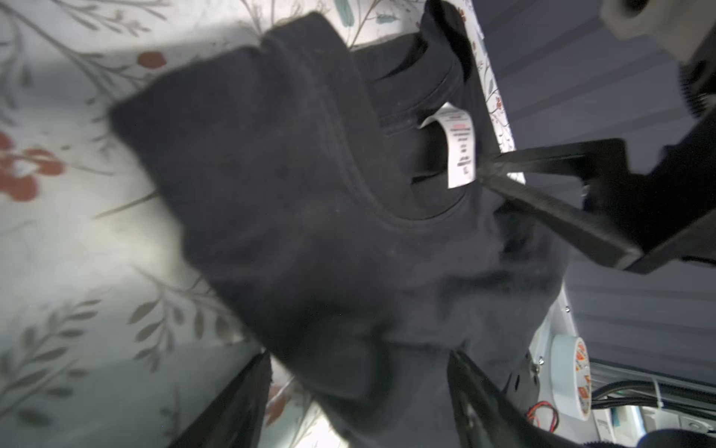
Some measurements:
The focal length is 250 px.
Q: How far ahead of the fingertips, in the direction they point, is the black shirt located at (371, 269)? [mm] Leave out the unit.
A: 33
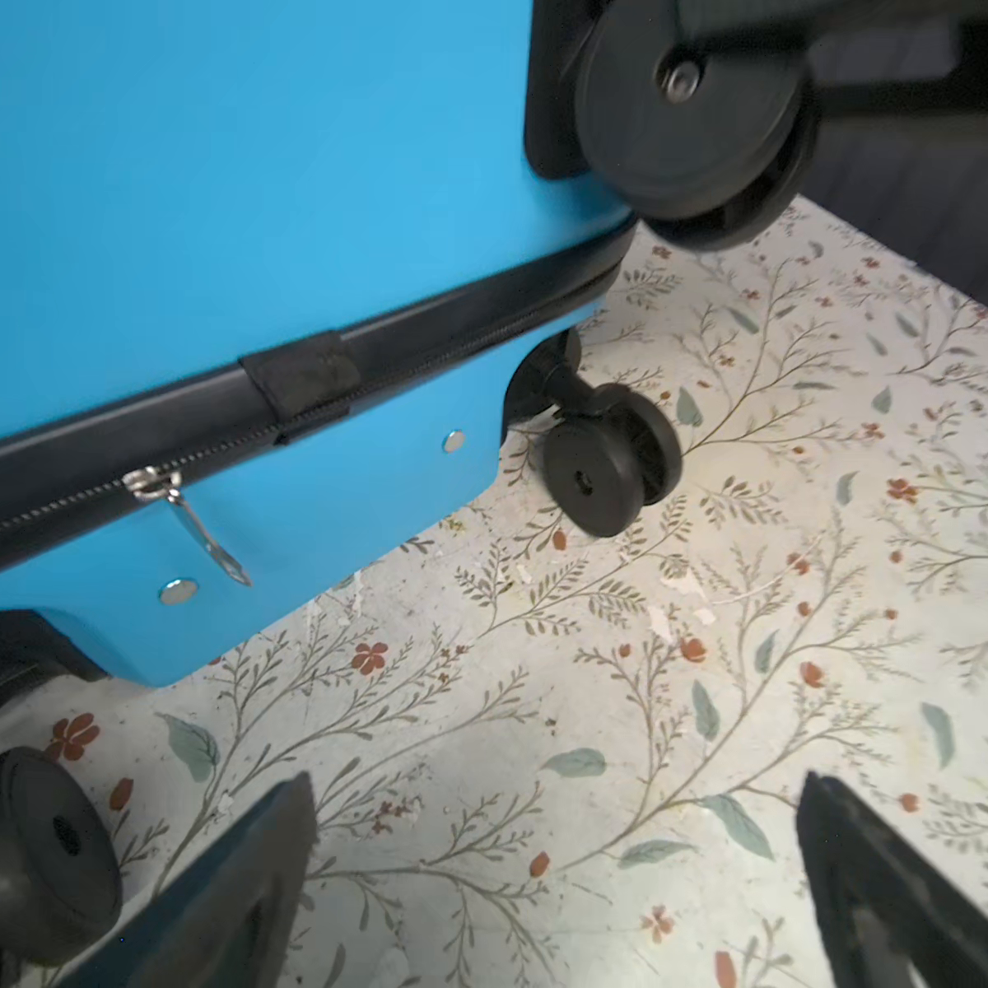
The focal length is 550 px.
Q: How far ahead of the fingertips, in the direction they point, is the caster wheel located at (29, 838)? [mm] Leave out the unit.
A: 33
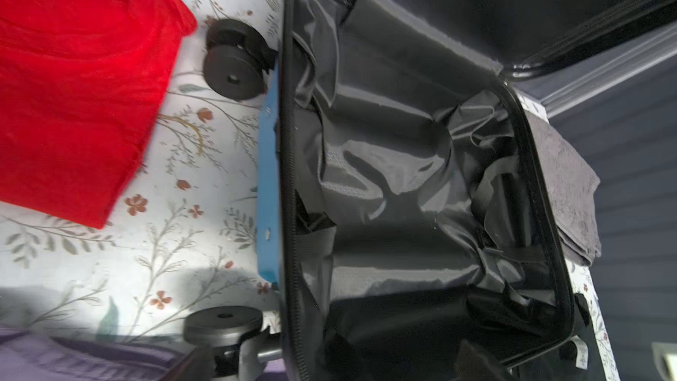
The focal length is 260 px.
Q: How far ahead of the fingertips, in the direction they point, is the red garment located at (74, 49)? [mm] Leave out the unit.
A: 185
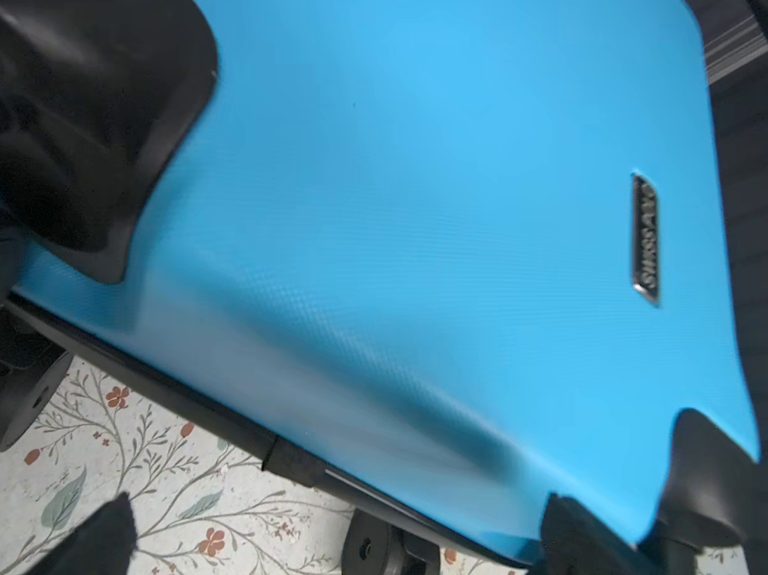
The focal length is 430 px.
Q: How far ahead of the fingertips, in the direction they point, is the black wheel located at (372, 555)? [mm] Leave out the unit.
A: 108
